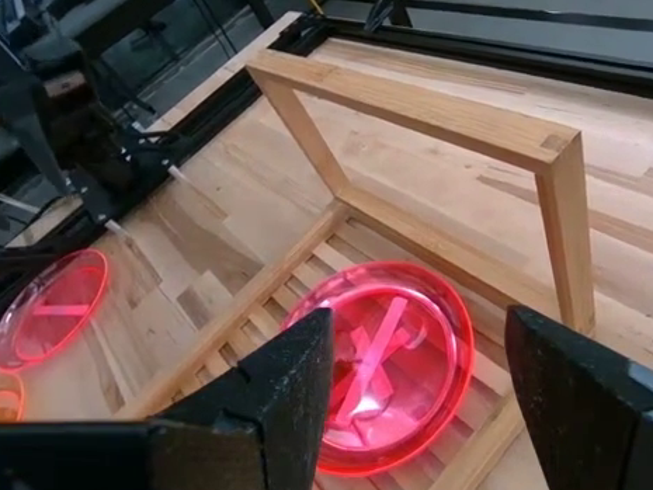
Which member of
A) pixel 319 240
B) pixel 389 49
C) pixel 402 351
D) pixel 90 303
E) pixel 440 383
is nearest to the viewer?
pixel 440 383

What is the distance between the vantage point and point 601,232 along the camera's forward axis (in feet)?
1.025

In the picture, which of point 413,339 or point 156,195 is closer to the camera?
point 413,339

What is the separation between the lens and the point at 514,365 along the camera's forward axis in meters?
0.094

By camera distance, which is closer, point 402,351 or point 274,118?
point 402,351

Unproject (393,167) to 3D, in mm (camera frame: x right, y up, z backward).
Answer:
(70, 79, -462)

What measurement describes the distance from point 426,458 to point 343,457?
55 millimetres

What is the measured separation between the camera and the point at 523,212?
1.166 feet

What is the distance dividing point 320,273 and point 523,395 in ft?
1.085

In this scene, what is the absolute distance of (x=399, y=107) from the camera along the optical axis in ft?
0.721

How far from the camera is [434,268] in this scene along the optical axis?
35.7 cm

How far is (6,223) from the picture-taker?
1.079ft

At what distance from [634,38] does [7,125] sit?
2.045 m

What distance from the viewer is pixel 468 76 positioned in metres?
0.496

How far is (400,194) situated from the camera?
43.5 centimetres

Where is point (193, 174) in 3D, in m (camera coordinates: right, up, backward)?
(-0.178, 0.095, -0.640)

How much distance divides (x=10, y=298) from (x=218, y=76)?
45.3 centimetres
